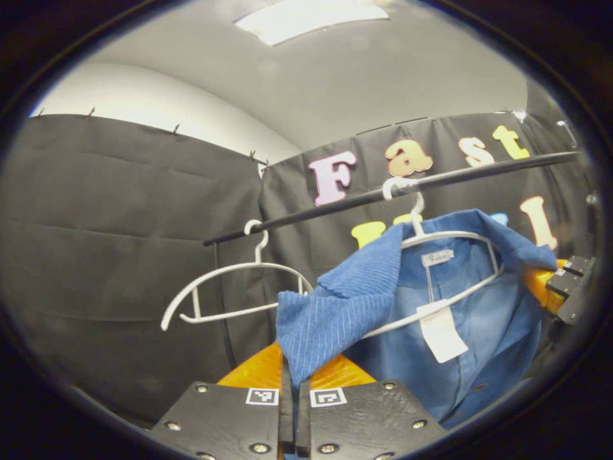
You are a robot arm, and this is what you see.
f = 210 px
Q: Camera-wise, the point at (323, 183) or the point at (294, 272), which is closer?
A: the point at (294, 272)
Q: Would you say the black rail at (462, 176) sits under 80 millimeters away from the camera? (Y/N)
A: N
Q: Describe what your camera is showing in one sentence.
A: My gripper is holding the collar of a blue garment on a white hanger, which hangs from a dark rail beside an empty white hanger, with colourful letters on the black backdrop behind.
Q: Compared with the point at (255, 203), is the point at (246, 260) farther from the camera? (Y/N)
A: N
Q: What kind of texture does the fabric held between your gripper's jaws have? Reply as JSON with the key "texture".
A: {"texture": "ribbed"}
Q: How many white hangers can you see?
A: Two white hangers
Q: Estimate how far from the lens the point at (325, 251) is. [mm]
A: approx. 954 millimeters
